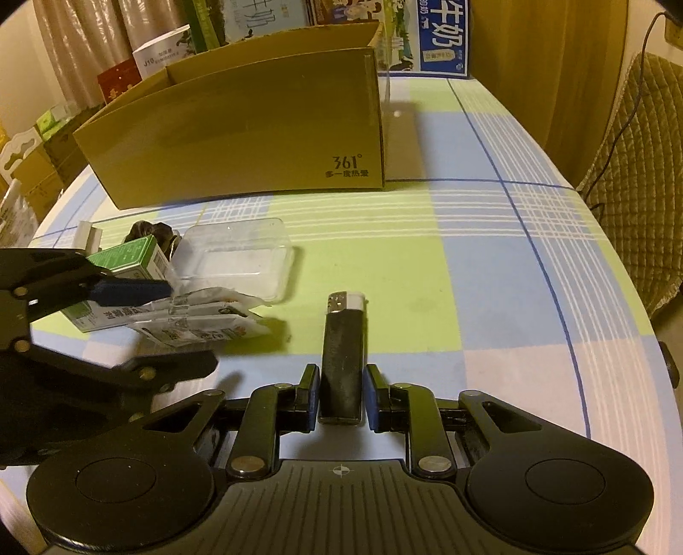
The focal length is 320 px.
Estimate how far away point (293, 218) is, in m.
0.266
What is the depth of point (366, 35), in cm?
30.2
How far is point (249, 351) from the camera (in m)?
0.192
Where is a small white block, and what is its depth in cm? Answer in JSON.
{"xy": [94, 233], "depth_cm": 23.4}
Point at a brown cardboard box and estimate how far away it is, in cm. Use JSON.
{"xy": [255, 136], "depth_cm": 23.9}
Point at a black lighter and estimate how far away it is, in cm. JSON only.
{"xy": [342, 358], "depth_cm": 15.1}
